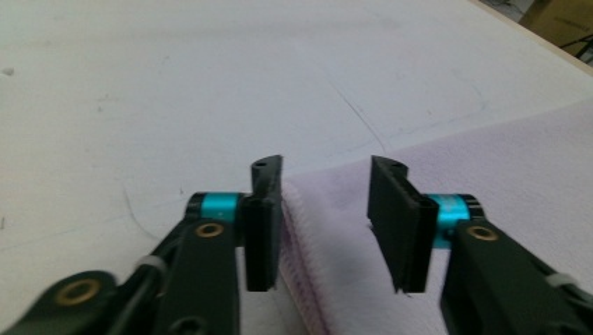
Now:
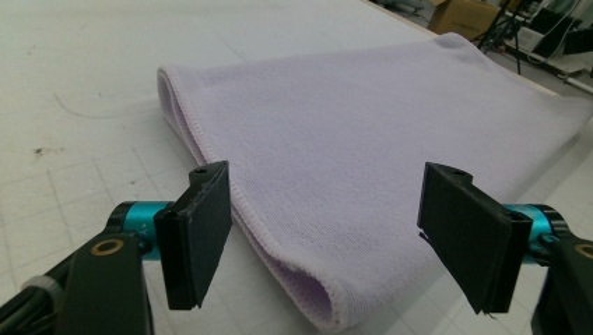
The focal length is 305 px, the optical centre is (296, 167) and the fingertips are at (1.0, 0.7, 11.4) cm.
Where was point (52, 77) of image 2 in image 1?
[123, 156]
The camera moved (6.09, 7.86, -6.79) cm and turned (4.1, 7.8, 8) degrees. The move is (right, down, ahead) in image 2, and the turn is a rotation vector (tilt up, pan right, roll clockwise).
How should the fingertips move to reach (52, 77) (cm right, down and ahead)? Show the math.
Match in image 1: (123, 156)
Lens distortion: small
Without the rotation = (123, 156) rotated by (-4.1, -7.8, -8) degrees = (64, 207)
Disparity in y = 207 − 77 = 130 px
Pixels from centre = 207 − 167 = 40 px
Depth = (focal length × move down − pixels from centre × move ahead) ÷ disparity = (305 × 7.86 − 40 × (-6.79)) ÷ 130 = (2397.3 − (-271.6)) ÷ 130 = 2668.9 ÷ 130 = 20.5 cm
Right of the camera ≈ -16.6 cm
Down from the camera ≈ -6.1 cm
Offset = (right, down, depth) − fingertips = (-16.6, -6.1, 20.5) − (1.0, 0.7, 11.4) = (-17.6, -6.8, 9.1) cm
Between the fingers? no
